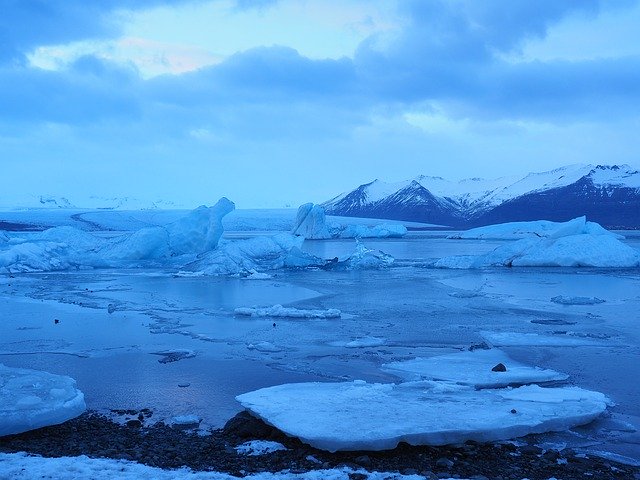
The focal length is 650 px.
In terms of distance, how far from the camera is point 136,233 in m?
20.4

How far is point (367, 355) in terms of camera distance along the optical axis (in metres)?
6.94

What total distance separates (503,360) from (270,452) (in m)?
3.37

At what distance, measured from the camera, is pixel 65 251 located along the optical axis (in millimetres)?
21219

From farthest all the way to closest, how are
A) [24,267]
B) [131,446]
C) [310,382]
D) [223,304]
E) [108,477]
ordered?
[24,267]
[223,304]
[310,382]
[131,446]
[108,477]

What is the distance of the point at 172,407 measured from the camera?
199 inches

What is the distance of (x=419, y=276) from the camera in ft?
54.9

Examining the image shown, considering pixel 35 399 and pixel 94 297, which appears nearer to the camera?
pixel 35 399

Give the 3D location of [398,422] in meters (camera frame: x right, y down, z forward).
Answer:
(0.52, 1.20, 4.27)

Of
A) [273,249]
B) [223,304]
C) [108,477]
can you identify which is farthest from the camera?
[273,249]

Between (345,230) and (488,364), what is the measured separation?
39233 mm

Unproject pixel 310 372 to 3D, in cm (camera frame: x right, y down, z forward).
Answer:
(-9, 125, 614)

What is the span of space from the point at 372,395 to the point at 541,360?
262cm

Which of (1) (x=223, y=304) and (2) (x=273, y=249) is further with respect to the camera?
(2) (x=273, y=249)

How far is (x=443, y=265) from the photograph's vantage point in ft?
64.0

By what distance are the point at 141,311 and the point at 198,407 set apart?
5763mm

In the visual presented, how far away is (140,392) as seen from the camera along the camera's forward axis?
550 centimetres

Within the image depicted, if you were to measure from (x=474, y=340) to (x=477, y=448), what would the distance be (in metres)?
3.88

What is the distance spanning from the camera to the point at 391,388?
5.15m

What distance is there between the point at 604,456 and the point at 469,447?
82 cm

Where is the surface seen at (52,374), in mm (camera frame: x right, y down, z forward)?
(-2347, 1180, 5691)

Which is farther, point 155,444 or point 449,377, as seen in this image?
point 449,377

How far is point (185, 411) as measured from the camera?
4.95m
